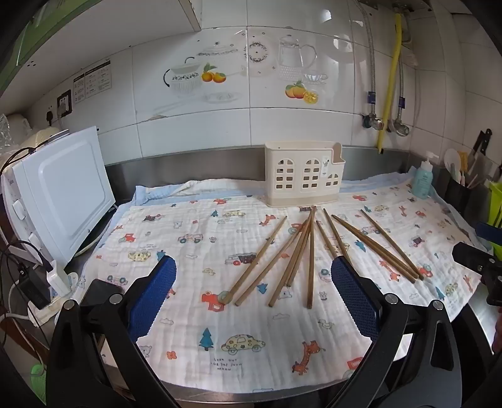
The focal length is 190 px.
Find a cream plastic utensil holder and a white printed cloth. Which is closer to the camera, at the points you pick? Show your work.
Cream plastic utensil holder: pixel (302, 174), depth ≈ 41.7 cm
White printed cloth: pixel (219, 329), depth ≈ 20.5 cm
Compare the depths: 20.5 < 41.7
Closer: white printed cloth
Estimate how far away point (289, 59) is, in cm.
41.7
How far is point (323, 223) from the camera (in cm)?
39.0
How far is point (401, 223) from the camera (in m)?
0.37
